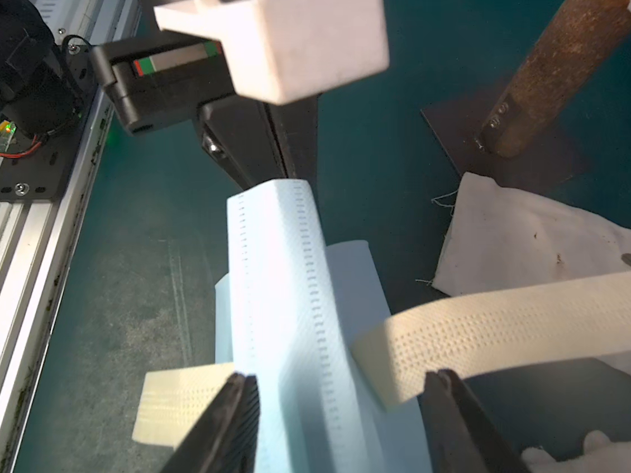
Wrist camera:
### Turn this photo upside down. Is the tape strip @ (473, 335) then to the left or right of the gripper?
Left.

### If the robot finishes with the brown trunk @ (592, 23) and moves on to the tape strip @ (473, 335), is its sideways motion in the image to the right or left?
Left.

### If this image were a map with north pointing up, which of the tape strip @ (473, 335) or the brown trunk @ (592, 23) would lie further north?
The brown trunk.

